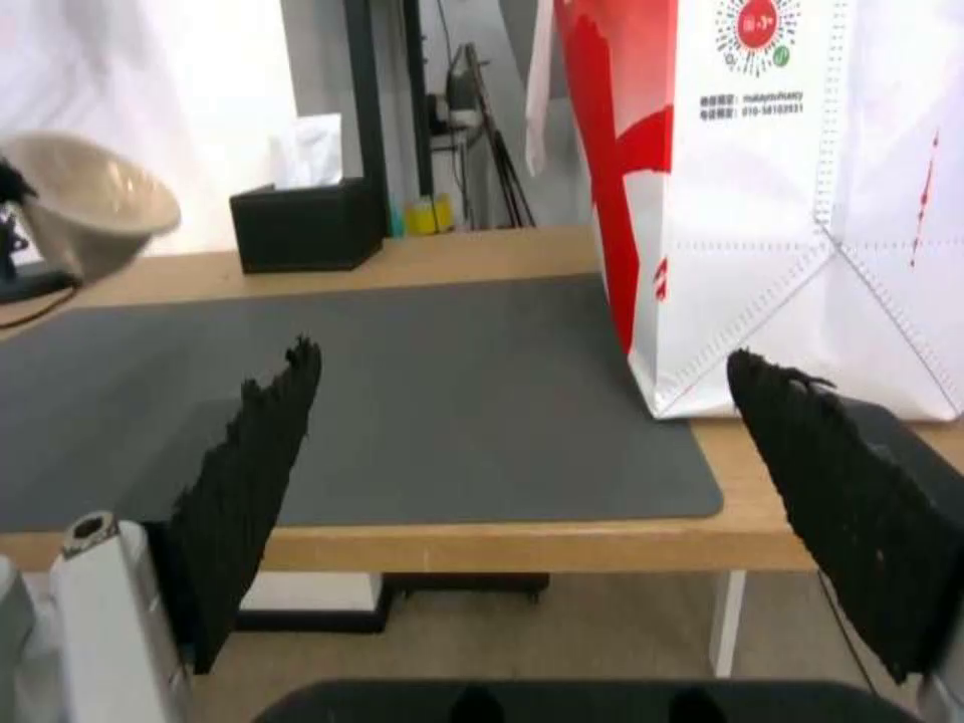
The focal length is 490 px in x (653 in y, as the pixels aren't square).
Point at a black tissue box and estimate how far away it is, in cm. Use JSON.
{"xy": [322, 227], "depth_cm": 75.3}
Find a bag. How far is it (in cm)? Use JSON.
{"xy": [774, 142], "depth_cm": 30.2}
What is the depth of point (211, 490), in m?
0.081
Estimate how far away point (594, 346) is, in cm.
47.7
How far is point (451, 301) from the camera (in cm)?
61.0
